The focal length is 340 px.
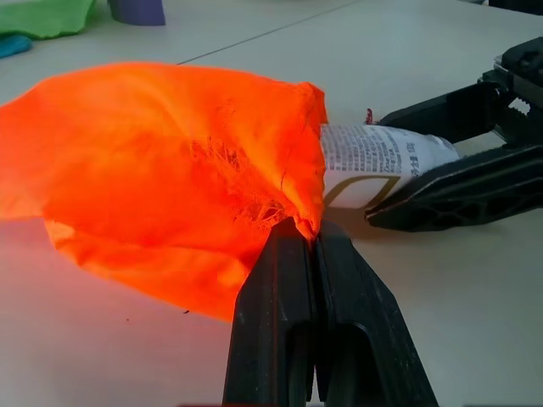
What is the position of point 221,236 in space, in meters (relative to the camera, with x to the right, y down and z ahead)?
(-0.017, 0.011, 0.115)

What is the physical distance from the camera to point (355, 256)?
72 mm

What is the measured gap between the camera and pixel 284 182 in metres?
0.08

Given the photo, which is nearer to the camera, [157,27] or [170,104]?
[170,104]

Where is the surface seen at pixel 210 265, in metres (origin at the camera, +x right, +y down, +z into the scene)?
(-0.021, 0.021, 0.116)

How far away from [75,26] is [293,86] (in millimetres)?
337

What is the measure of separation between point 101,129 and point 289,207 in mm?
93

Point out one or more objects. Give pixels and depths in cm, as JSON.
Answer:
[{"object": "pouch", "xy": [152, 161], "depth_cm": 12.1}, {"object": "tube", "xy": [372, 161], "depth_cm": 13.0}]

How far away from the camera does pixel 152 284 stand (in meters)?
0.12

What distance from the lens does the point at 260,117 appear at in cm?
10.1

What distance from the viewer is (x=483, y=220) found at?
130 millimetres

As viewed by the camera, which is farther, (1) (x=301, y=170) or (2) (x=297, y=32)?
(2) (x=297, y=32)

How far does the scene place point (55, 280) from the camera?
0.13 metres

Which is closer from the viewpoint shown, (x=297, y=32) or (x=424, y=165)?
(x=424, y=165)

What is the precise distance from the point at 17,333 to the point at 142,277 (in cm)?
4.8

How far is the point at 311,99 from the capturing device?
108mm

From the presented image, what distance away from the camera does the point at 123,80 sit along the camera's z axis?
13.4 cm

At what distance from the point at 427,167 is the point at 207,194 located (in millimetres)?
84
